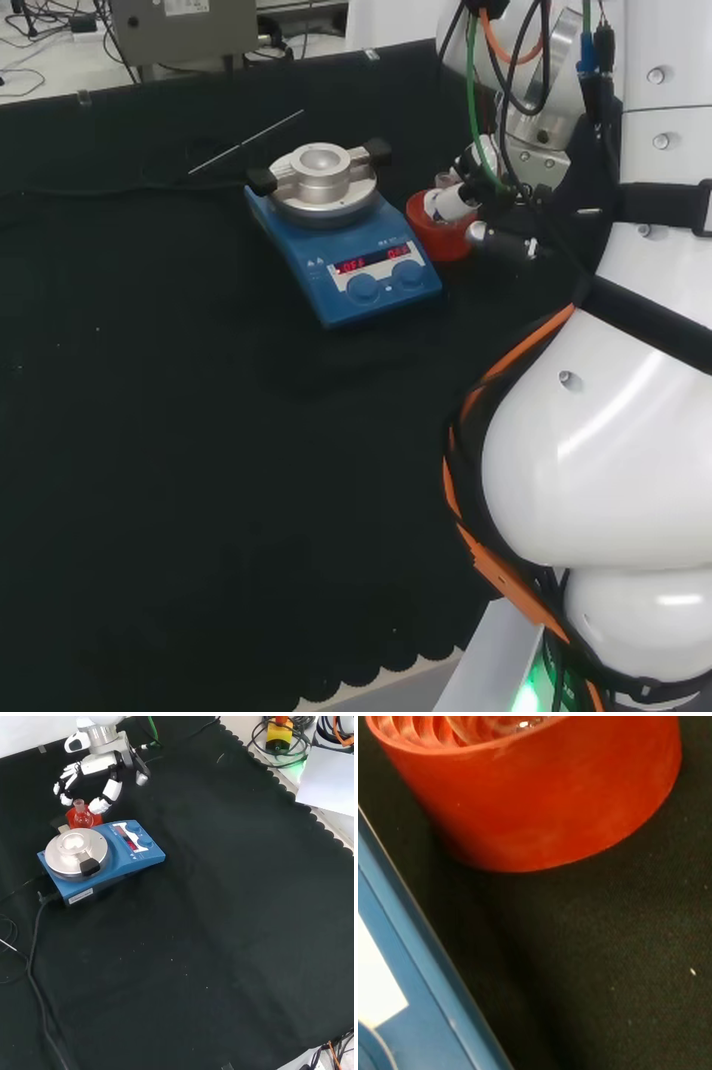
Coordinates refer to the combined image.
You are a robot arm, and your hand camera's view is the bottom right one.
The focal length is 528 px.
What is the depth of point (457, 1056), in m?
0.098
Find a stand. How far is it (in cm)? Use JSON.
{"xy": [564, 791], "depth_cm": 14.3}
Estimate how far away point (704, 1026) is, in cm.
12.2
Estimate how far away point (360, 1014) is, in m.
0.104
